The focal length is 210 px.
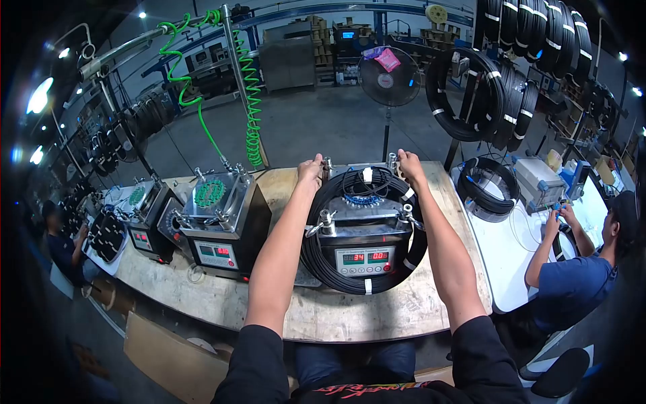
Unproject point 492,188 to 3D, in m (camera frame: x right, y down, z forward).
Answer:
(0.775, 0.002, 0.815)

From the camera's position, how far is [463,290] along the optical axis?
272 millimetres

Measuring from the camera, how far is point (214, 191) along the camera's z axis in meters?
0.528

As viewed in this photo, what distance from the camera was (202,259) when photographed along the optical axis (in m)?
0.537

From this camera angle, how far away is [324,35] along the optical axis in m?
4.465

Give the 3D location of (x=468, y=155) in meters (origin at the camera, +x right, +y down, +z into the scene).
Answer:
(1.576, -0.395, 2.091)

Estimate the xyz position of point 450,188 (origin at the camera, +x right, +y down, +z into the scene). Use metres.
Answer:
(0.499, 0.002, 0.810)

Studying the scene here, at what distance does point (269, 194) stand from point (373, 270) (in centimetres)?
57.7

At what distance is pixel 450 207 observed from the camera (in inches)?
29.46

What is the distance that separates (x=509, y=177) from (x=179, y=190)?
154.7cm

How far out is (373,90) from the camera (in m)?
1.382

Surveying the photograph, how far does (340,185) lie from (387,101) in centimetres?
119.1

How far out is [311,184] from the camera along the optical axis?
47.3cm

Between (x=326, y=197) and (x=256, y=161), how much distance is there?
65.6 centimetres

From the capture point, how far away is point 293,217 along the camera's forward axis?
0.401 m

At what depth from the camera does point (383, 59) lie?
1.014 metres

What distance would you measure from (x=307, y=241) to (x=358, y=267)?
0.153m
